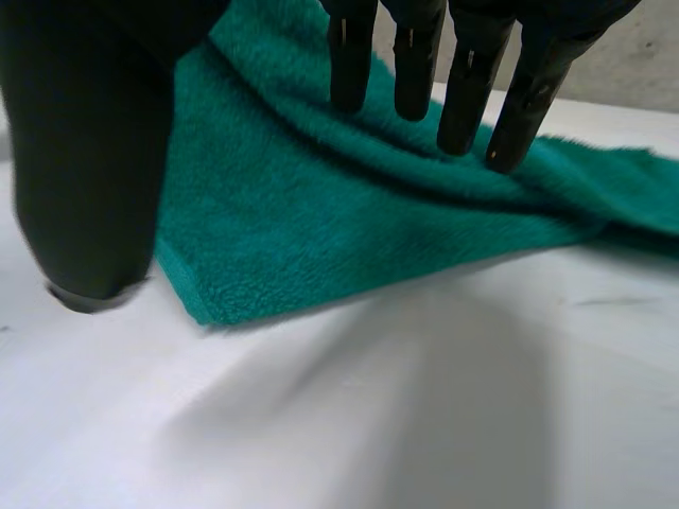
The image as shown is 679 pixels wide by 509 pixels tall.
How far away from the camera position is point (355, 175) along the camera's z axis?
0.828 ft

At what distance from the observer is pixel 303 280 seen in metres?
0.199

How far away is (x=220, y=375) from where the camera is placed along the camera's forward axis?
0.517ft

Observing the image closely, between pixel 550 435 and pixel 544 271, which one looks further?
pixel 544 271

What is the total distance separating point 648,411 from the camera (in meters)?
0.145

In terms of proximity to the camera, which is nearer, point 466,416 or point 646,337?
point 466,416

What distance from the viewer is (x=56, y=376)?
0.517 feet

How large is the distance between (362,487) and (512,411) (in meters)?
0.060

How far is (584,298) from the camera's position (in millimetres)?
200

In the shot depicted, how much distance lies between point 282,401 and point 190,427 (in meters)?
0.032

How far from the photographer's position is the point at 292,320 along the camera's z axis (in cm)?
18.2

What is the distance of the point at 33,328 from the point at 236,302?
87 mm

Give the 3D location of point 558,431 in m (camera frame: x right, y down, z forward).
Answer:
(0.074, 0.060, 0.138)

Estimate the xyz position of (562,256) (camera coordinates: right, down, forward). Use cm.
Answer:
(12.6, 0.3, 23.1)

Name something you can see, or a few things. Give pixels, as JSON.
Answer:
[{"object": "towel", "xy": [319, 212]}]

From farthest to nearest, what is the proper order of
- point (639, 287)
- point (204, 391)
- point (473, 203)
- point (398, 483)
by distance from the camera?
point (473, 203)
point (639, 287)
point (204, 391)
point (398, 483)

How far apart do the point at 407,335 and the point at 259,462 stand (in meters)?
0.078

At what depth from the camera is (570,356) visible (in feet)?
0.549
